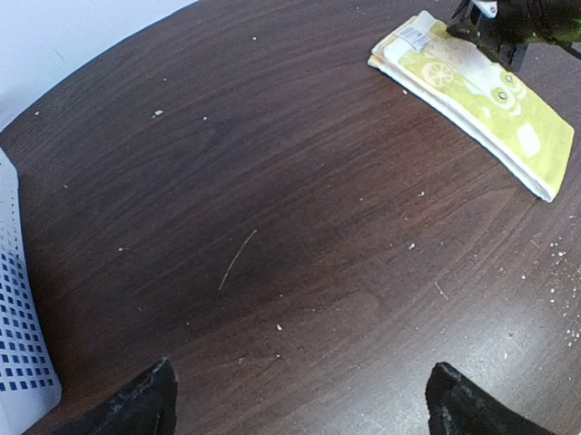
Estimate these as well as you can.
### I'd like the distance from the camera to the spot at pixel <280, 391>.
~8 in

### What's the depth to the spot at pixel <327, 281>?
~9 in

### For the spot at pixel <296, 145> and the spot at pixel <297, 374>, whose distance to the camera is larger?
the spot at pixel <296, 145>

### What's the range from the camera to the spot at pixel <95, 227>?
~10 in

### how far between the spot at pixel <561, 297> and the spot at pixel <296, 145>
~12 in

### If you stretched a string from the spot at pixel <95, 227> straight to the spot at pixel <280, 391>, how long would it be?
~9 in

### distance the spot at pixel <400, 264> and the spot at pixel <297, 374>
~5 in

